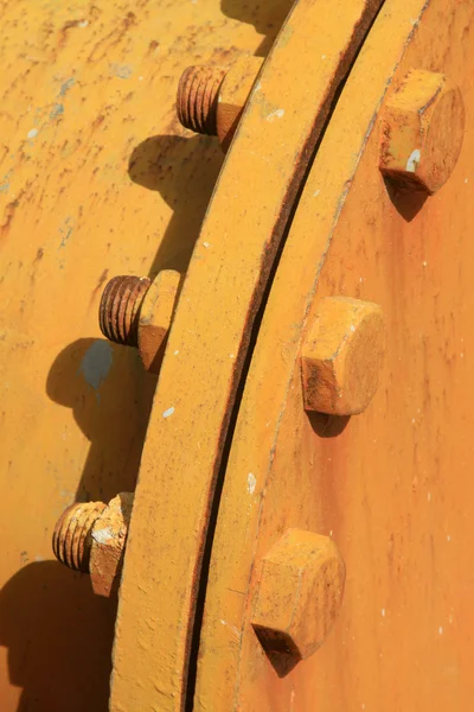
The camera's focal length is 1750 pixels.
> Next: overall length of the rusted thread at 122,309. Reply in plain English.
In real life, the rusted thread at 122,309 is about 2.1cm long.
